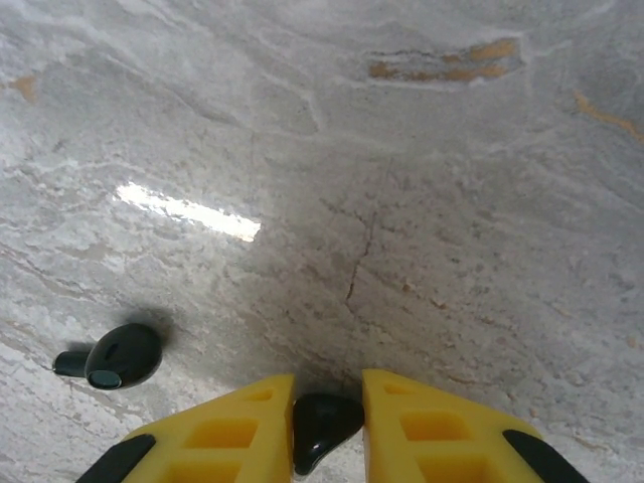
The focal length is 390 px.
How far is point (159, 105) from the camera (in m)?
0.072
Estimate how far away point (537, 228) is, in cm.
7.2
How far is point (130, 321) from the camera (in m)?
0.094
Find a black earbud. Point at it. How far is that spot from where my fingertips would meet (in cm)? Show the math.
Where the fingertips would meet: at (327, 390), depth ≈ 9.3 cm
Black earbud: at (126, 356), depth ≈ 8.5 cm
Forward = object depth - fingertip depth = 8.5 - 9.3 = -0.8 cm
Right of the fingertips ≈ -4.4 cm
Down from the fingertips ≈ -1.0 cm
Total distance = √(forward² + right² + down²) = √((-0.8)² + (-4.4)² + (-1.0)²) = 4.6 cm
